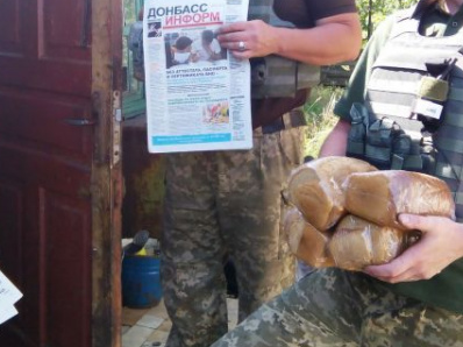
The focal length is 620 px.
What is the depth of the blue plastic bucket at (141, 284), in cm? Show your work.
Edge pixels: (141, 255), (141, 309)
Actual size ≈ 33.4 cm
Size in pixels = 309 - 255 = 54 px
Depth = focal length · actual size / size in pixels = 620 · 33.4 / 54 = 383.5 cm
